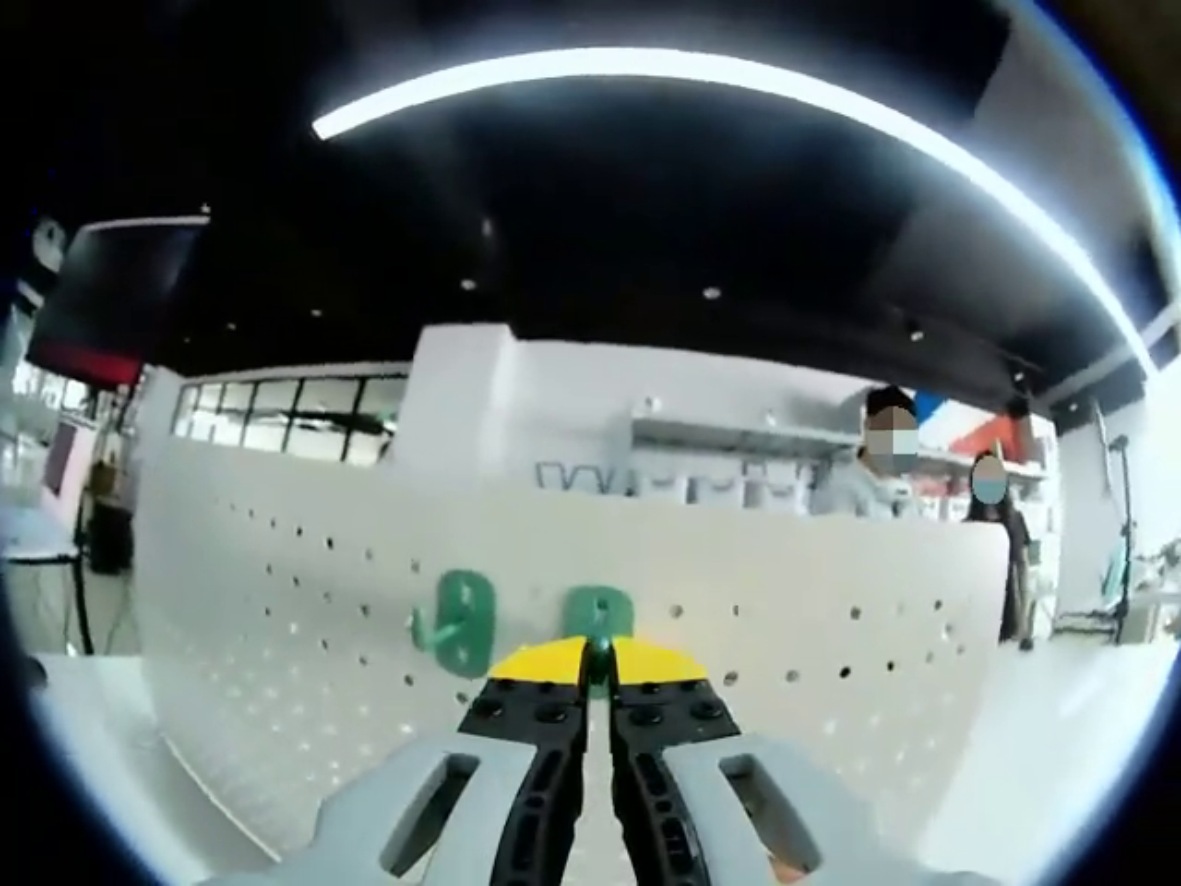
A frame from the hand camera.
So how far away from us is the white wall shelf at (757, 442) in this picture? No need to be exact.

The depth is 231 cm.

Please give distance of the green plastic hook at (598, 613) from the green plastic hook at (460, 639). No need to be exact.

Roughly 6 cm.

